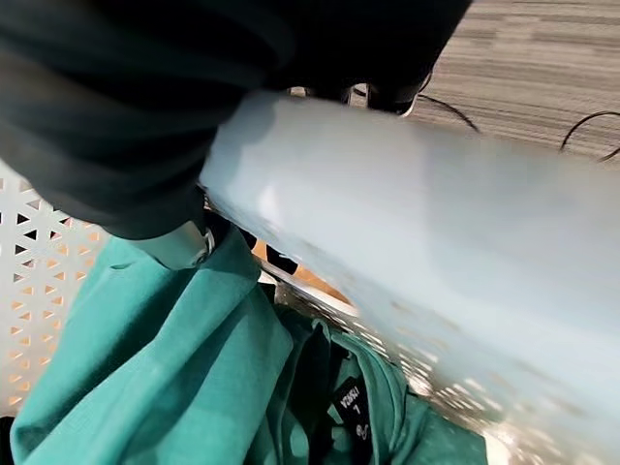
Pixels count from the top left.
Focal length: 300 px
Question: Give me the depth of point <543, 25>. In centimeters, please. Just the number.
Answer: 67.7

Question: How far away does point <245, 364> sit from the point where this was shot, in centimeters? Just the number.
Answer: 10.0

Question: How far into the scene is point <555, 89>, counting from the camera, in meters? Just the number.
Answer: 0.615

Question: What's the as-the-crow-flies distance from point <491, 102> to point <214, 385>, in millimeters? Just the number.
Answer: 795

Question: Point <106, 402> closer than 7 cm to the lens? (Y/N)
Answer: N.

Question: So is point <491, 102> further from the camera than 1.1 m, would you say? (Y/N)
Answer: N.

